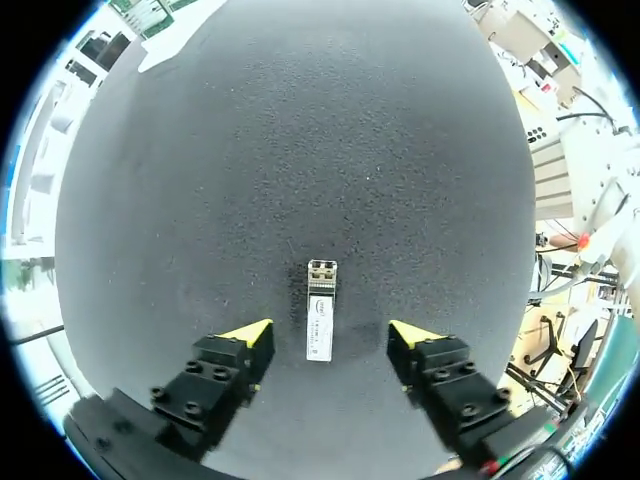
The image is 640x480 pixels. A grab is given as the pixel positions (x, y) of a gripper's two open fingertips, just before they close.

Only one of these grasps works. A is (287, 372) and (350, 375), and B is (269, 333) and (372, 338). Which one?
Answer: B

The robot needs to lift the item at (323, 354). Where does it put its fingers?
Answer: [[287, 312], [353, 314]]

